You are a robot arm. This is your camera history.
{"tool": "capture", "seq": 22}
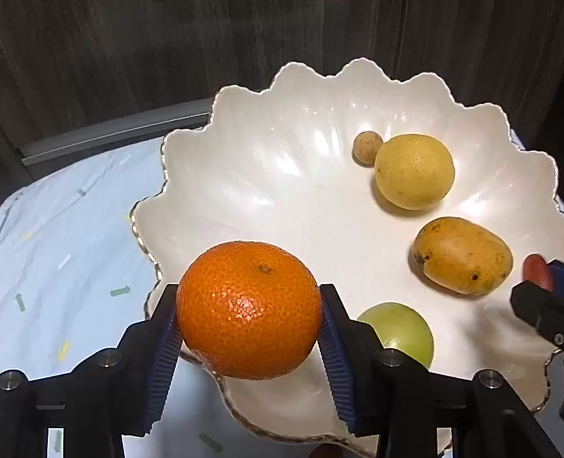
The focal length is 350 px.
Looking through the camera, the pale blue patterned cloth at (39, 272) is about 0.223 m away.
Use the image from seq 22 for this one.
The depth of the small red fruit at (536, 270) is 0.135 m.
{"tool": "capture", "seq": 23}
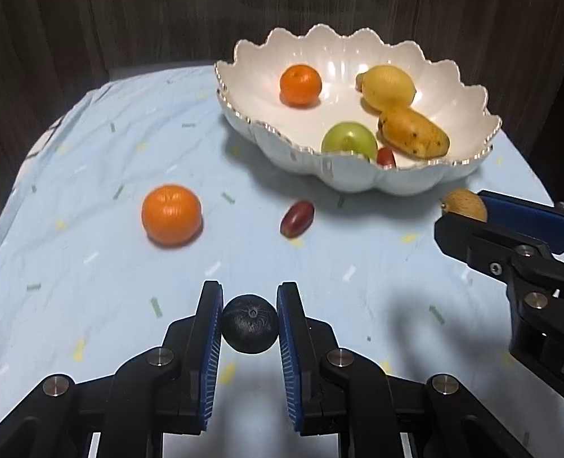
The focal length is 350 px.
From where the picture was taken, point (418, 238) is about 0.264 m away.
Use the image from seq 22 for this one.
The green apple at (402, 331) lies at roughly 0.154 m from the camera.
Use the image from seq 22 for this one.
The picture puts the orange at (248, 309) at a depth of 0.091 m.
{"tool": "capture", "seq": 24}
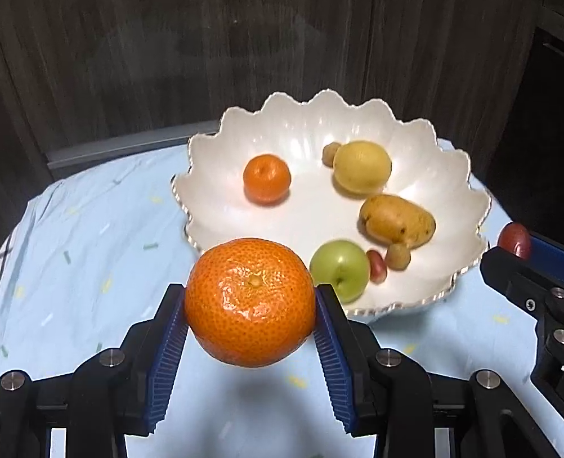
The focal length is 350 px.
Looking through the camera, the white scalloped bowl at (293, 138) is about 0.387 m away.
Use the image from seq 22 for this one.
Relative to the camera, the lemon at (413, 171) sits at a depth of 0.217 m.
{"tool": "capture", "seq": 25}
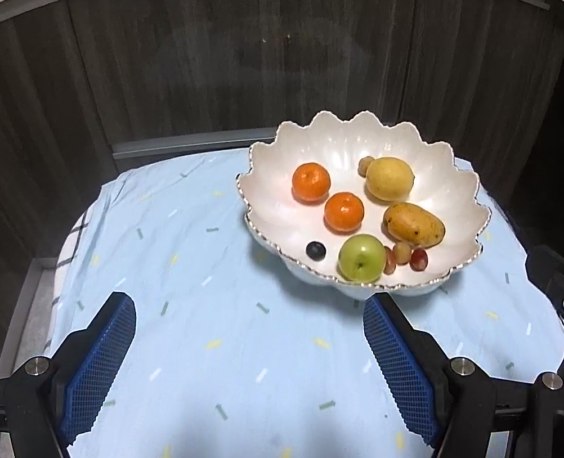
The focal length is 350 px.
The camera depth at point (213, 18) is 0.467 m.
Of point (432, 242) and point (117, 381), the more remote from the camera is point (432, 242).
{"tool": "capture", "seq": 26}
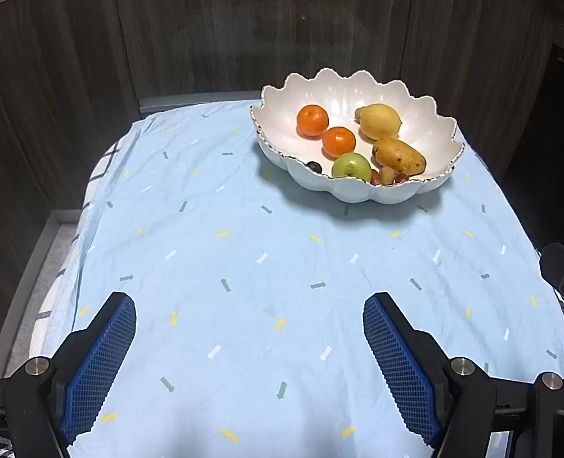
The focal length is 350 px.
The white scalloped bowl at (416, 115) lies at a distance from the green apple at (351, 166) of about 0.192 m.
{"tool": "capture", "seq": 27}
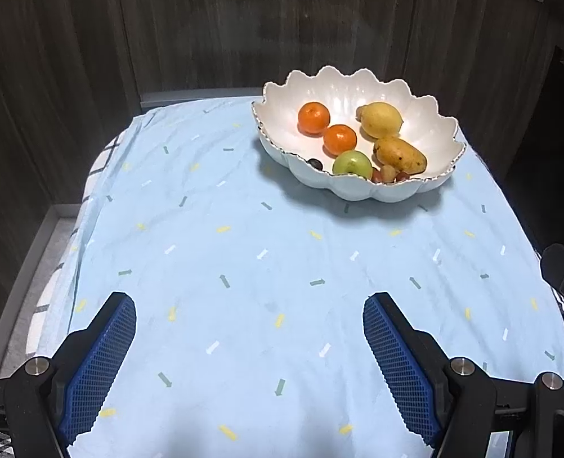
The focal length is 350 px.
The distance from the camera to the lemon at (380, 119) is 0.455 m.
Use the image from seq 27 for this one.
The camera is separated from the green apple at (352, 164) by 0.384 m.
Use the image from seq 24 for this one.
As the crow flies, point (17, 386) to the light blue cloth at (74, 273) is 0.267 m.
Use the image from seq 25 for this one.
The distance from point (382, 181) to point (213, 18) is 0.363 m.
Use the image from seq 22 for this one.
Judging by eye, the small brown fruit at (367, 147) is 0.268 m from the camera.
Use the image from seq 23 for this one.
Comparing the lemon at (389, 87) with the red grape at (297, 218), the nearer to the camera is the red grape.
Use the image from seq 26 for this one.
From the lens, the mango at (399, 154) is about 0.420 m away.
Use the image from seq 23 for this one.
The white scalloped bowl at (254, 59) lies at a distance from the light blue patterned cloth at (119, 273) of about 0.272 m.
